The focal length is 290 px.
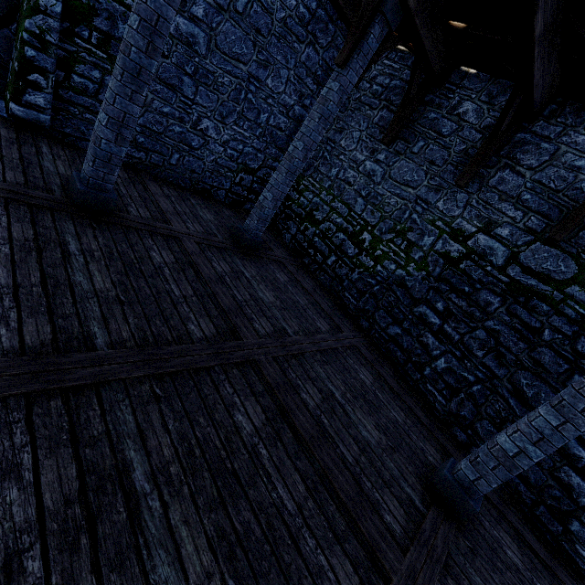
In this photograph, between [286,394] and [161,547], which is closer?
[161,547]

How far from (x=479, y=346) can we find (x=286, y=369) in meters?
4.09

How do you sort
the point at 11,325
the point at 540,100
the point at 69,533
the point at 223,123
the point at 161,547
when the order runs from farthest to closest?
the point at 223,123 > the point at 540,100 > the point at 11,325 > the point at 161,547 > the point at 69,533

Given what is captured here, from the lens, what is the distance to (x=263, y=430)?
10.7ft

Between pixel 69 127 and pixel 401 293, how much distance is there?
315 inches

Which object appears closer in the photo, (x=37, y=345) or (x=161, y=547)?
(x=161, y=547)

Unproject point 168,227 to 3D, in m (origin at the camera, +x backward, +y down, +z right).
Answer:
(-5.64, -1.26, -2.39)

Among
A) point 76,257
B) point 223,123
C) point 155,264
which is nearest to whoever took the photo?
point 76,257

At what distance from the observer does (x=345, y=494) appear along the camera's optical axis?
10.4 ft

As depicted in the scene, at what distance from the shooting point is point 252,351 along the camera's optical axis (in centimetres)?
417

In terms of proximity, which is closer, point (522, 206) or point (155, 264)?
point (155, 264)

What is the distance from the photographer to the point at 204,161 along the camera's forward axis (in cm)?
797

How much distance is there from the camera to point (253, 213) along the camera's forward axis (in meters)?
6.84

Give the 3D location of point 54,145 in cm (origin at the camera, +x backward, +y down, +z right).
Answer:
(-563, -282, -458)

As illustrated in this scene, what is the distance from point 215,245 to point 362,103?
5906 millimetres

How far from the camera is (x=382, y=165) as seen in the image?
766 cm

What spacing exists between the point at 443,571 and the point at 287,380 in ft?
8.68

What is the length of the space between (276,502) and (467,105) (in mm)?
8236

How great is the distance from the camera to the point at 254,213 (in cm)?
682

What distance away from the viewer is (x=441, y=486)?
3.96 m

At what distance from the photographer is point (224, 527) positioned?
230cm

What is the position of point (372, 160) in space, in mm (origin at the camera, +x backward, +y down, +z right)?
(-7855, -3547, 2148)

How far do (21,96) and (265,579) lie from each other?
306 inches
